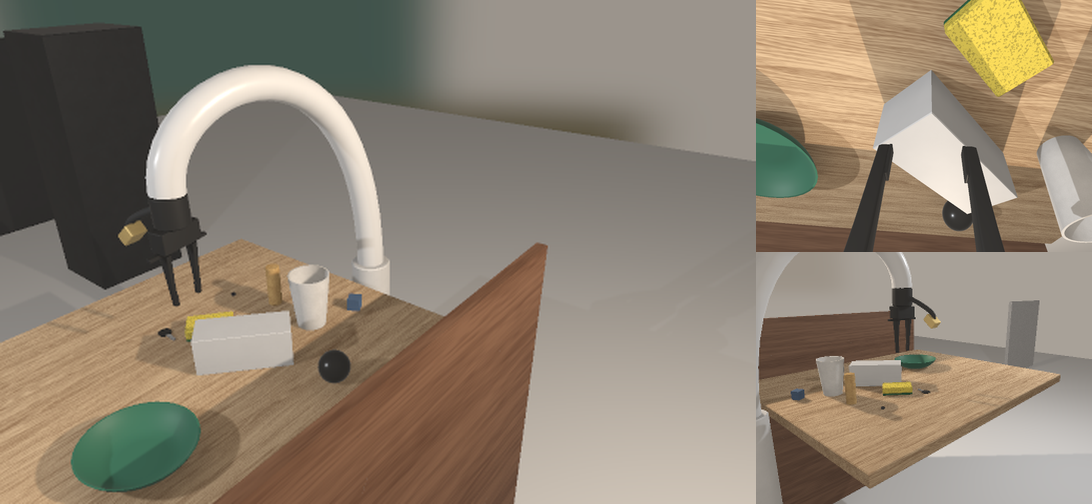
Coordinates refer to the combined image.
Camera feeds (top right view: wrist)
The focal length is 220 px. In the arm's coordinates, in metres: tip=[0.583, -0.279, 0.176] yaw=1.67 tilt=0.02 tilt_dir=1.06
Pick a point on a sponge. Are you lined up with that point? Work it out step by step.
Sponge: pixel (998, 42)
Where the gripper would land: (927, 64)
Error right in the picture: about 0.061 m
Error up in the picture: about 0.033 m
Picture right, in the arm's axes = (cos(yaw), sin(yaw)) = (cos(1.67), sin(1.67)) = (-0.099, 0.995)
Picture up, in the arm's axes = (-sin(yaw), cos(yaw)) = (-0.995, -0.099)
Move = error right * picture right + error up * picture up = 0.061 * (-0.099, 0.995) + 0.033 * (-0.995, -0.099) = (-0.039, 0.057) m
Target = tip + move = (0.583, -0.279) + (-0.039, 0.057) = (0.544, -0.222) m
Distance to move = sqrt((-0.039)^2 + 0.057^2) = 0.069 m
Lined up (within 0.02 m)? 0.069 >= 0.02, so no
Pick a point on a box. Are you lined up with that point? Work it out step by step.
Box: pixel (938, 142)
Where the gripper would land: (927, 64)
Error right in the picture: about 0.011 m
Error up in the picture: about -0.041 m
Picture right, in the arm's axes = (cos(yaw), sin(yaw)) = (cos(1.67), sin(1.67)) = (-0.099, 0.995)
Picture up, in the arm's axes = (-sin(yaw), cos(yaw)) = (-0.995, -0.099)
Move = error right * picture right + error up * picture up = 0.011 * (-0.099, 0.995) + (-0.041) * (-0.995, -0.099) = (0.040, 0.015) m
Target = tip + move = (0.583, -0.279) + (0.040, 0.015) = (0.623, -0.264) m
Distance to move = sqrt(0.040^2 + 0.015^2) = 0.043 m
Lined up (within 0.02 m)? 0.043 >= 0.02, so no
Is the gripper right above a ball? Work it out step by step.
Ball: pixel (956, 217)
Where the gripper would land: (927, 64)
Error right in the picture: about 0.052 m
Error up in the picture: about -0.249 m
Picture right, in the arm's axes = (cos(yaw), sin(yaw)) = (cos(1.67), sin(1.67)) = (-0.099, 0.995)
Picture up, in the arm's axes = (-sin(yaw), cos(yaw)) = (-0.995, -0.099)
Move = error right * picture right + error up * picture up = 0.052 * (-0.099, 0.995) + (-0.249) * (-0.995, -0.099) = (0.243, 0.076) m
Target = tip + move = (0.583, -0.279) + (0.243, 0.076) = (0.826, -0.203) m
Distance to move = sqrt(0.243^2 + 0.076^2) = 0.255 m
Lined up (within 0.02 m)? 0.255 >= 0.02, so no
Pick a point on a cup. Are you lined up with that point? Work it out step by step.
Cup: pixel (1069, 184)
Where the gripper would land: (927, 64)
Error right in the picture: about 0.159 m
Error up in the picture: about -0.105 m
Picture right, in the arm's axes = (cos(yaw), sin(yaw)) = (cos(1.67), sin(1.67)) = (-0.099, 0.995)
Picture up, in the arm's axes = (-sin(yaw), cos(yaw)) = (-0.995, -0.099)
Move = error right * picture right + error up * picture up = 0.159 * (-0.099, 0.995) + (-0.105) * (-0.995, -0.099) = (0.089, 0.169) m
Target = tip + move = (0.583, -0.279) + (0.089, 0.169) = (0.672, -0.110) m
Distance to move = sqrt(0.089^2 + 0.169^2) = 0.191 m
Lined up (within 0.02 m)? 0.191 >= 0.02, so no
